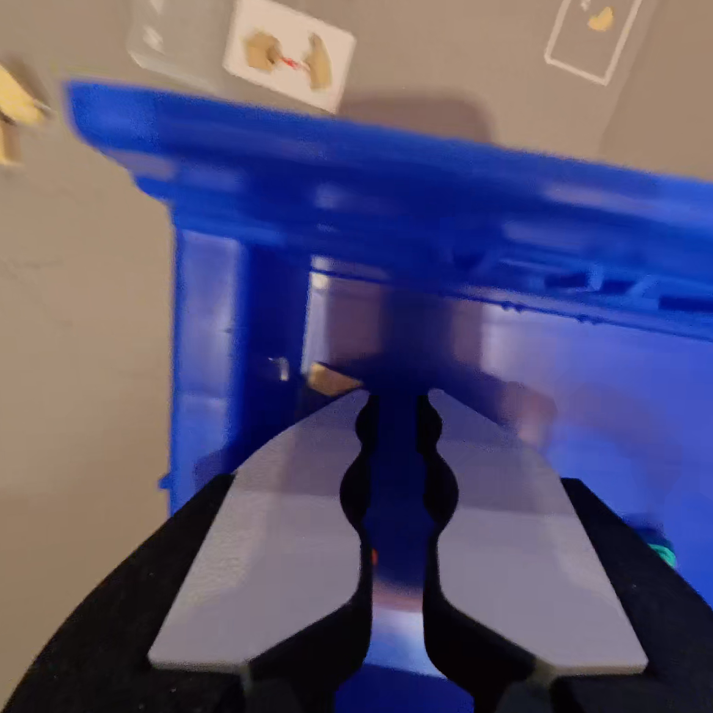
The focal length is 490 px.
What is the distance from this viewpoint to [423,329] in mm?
152

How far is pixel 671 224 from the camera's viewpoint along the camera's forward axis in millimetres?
49

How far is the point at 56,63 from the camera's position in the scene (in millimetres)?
156

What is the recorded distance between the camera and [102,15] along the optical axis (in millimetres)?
153

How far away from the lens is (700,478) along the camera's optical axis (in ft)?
0.48

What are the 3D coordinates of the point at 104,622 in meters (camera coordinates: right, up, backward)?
(-0.034, -0.037, -0.066)

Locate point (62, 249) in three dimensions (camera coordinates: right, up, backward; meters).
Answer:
(-0.087, 0.029, -0.164)

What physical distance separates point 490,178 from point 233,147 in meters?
0.03

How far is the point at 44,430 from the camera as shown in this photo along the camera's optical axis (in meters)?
0.17

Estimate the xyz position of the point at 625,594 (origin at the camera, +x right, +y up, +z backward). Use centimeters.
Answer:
(4.0, -3.5, -6.5)

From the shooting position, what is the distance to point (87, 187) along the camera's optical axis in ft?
0.53

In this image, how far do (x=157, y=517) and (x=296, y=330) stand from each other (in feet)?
0.29

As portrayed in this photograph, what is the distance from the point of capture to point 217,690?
56 mm

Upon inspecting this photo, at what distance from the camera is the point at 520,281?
9.7 centimetres
